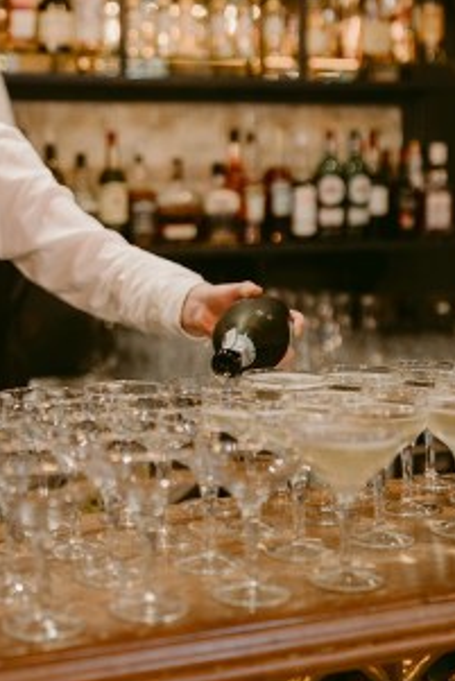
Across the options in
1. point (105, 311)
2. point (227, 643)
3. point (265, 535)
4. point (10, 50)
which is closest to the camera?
point (227, 643)

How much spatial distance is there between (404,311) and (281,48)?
3.87 feet

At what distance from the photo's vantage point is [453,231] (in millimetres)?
5156

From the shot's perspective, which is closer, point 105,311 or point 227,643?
point 227,643

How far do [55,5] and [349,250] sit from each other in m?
1.36

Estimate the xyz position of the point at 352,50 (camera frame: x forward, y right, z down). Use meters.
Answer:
(4.84, 0.45, -1.06)

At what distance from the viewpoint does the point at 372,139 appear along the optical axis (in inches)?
196

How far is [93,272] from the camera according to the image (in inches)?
114

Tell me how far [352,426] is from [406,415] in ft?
0.32

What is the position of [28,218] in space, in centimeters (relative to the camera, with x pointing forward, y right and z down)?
(299, -45, -28)

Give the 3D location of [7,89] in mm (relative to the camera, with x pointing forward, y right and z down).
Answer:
(4250, -711, -813)

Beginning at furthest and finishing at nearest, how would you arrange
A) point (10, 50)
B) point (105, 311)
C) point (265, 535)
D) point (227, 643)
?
point (10, 50) > point (105, 311) > point (265, 535) > point (227, 643)

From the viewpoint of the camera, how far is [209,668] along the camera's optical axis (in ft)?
4.72

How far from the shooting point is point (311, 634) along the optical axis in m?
1.50

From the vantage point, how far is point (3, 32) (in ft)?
14.0

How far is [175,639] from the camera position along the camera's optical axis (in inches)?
56.9

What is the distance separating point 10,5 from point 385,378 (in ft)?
8.74

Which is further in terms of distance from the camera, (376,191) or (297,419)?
(376,191)

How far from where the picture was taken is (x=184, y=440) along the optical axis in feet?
5.38

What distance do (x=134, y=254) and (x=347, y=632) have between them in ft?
4.65

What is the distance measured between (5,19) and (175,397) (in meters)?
2.70

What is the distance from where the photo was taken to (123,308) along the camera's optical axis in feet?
9.01

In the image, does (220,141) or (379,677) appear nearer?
(379,677)
